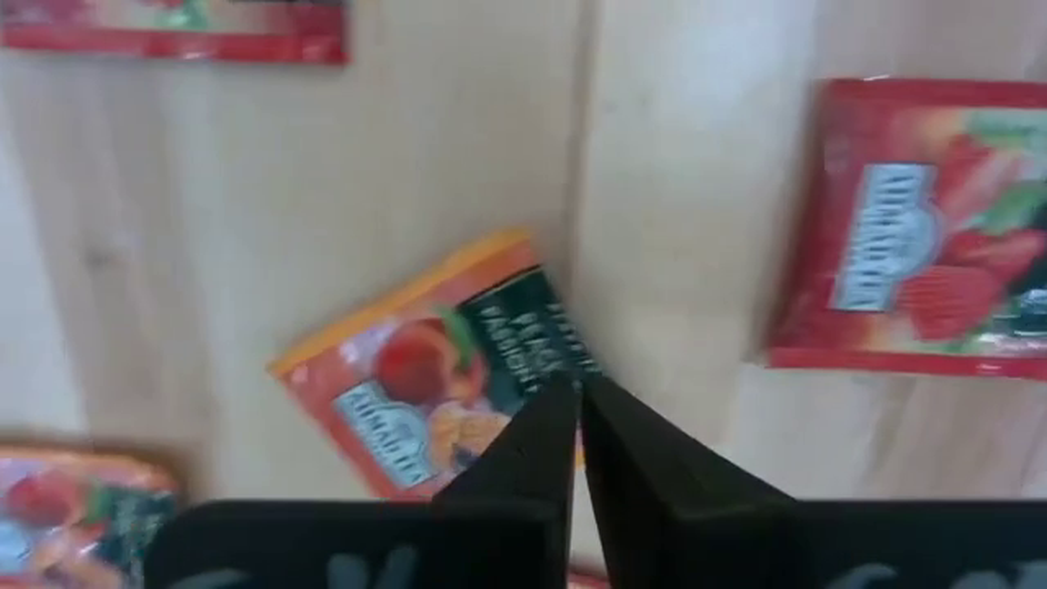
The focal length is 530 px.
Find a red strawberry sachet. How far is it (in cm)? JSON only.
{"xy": [918, 288], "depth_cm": 11.6}
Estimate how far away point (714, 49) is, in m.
0.106
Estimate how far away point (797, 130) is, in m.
0.110
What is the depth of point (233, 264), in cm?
12.7
